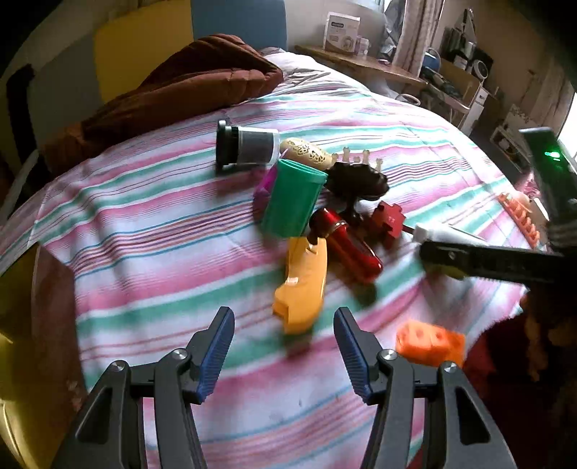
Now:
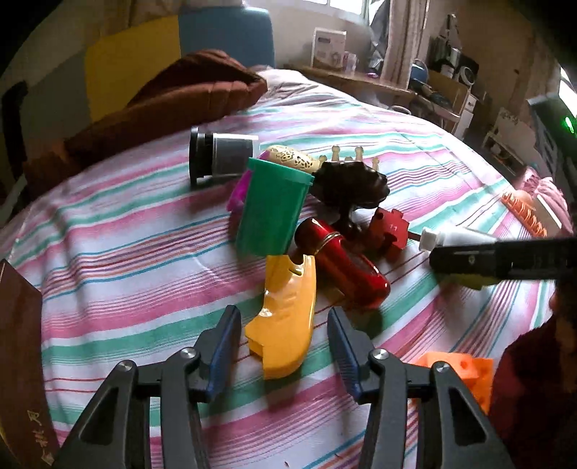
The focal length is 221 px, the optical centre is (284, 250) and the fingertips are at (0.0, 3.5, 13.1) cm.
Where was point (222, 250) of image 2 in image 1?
[249, 230]
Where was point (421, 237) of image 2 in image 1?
[414, 230]
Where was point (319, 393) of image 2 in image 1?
[328, 346]
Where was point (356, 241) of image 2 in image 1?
[359, 227]
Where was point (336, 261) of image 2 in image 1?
[342, 245]
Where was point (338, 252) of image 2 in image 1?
[344, 237]
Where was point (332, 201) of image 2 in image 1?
[340, 194]
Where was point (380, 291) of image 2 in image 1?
[376, 270]
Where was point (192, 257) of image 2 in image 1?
[222, 236]
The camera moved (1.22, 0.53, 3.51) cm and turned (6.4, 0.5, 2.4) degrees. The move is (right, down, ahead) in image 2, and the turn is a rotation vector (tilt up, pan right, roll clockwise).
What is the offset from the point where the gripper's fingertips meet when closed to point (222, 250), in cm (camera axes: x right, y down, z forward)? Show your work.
In image 1: (249, 230)
Lens distortion: small
Without the rotation = (249, 230) rotated by (-6.4, -0.5, -2.4) degrees = (247, 256)
Parallax in x = 247 - 222 = 25 px
Pixels from centre = 247 - 284 = -37 px
Depth = (focal length * move right - pixels from centre * move ahead) / parallax = (221 * 1.22 - (-37) * 3.51) / 25 = (269.62 - (-129.87)) / 25 = 399.49 / 25 = 16.0 cm
Right of the camera = (x - centre x) * depth / focal length = (222 - 284) * 16.0 / 221 = -4.5 cm
Down from the camera = (y - centre y) * depth / focal length = (250 - 250) * 16.0 / 221 = 0.0 cm
Offset = (right, down, depth) - fingertips = (-4.5, 0.0, 16.0) - (0.0, 3.5, 13.1) = (-4.5, -3.5, 2.9) cm
Would closing now pinch that exact spot? no
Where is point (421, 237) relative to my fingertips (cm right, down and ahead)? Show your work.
In image 1: (414, 230)
Lens distortion: too large to triangulate
Depth ≈ 15.3 cm
Right of the camera ≈ 11.0 cm
Down from the camera ≈ -1.1 cm
Offset = (right, down, depth) - fingertips = (11.0, -1.1, 15.3) - (0.0, 3.5, 13.1) = (11.0, -4.6, 2.2) cm
Would closing now pinch that exact spot? no
